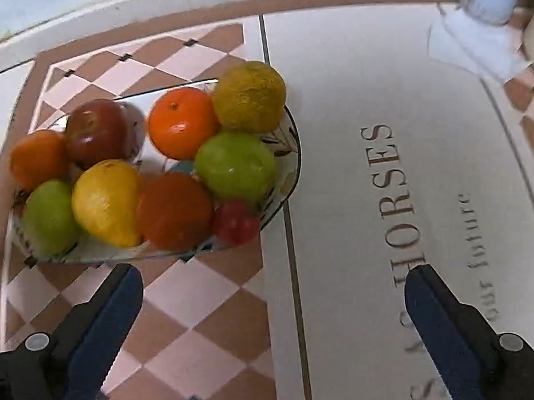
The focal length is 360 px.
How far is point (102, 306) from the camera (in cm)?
8.5
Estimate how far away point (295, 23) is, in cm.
37.7
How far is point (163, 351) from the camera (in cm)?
23.5
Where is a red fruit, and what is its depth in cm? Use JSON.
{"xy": [234, 224], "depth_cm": 22.6}
